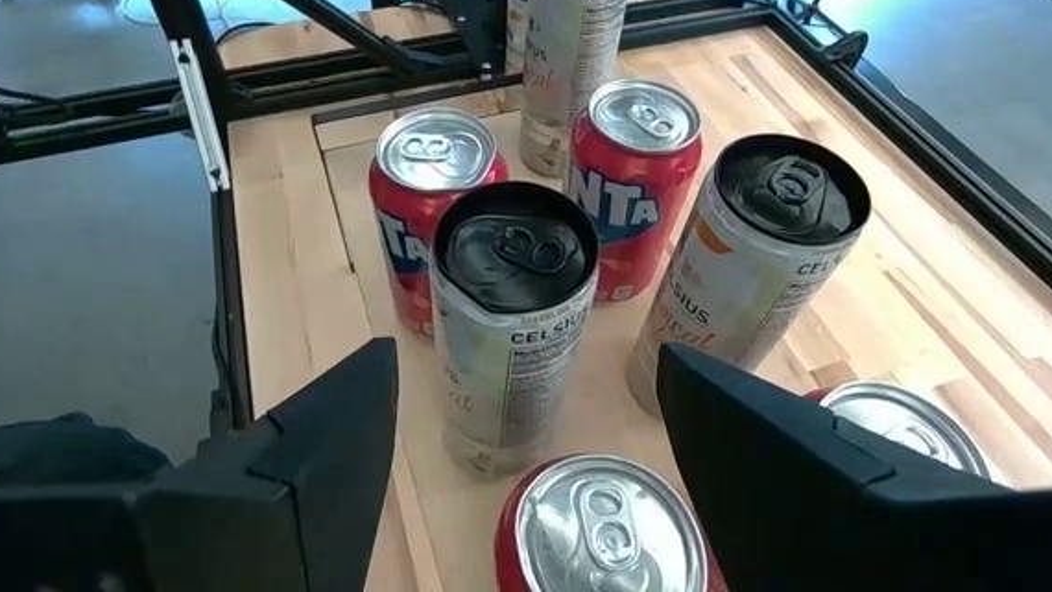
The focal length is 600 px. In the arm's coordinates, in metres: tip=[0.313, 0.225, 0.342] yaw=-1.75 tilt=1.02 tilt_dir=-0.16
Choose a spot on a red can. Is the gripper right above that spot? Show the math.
Red can: at (597, 520)
Going straight down, the gripper lands at: (531, 500)
Gap right in the image ≈ 0.018 m
Gap up in the image ≈ -0.006 m
Image right, in the arm's axes = (cos(yaw), sin(yaw)) = (cos(-1.75), sin(-1.75)) = (-0.178, -0.984)
Image up, in the arm's axes = (-sin(yaw), cos(yaw)) = (0.984, -0.178)
Move = gap right × image right + gap up × image up = 0.018 × (-0.178, -0.984) + (-0.006) × (0.984, -0.178) = (-0.009, -0.017) m
New position = tip + move = (0.313, 0.225) + (-0.009, -0.017) = (0.304, 0.208) m
Distance to move = √((-0.009)² + (-0.017)²) = 0.019 m
Lined up (within 0.02 m)? 0.019 < 0.02, so yes
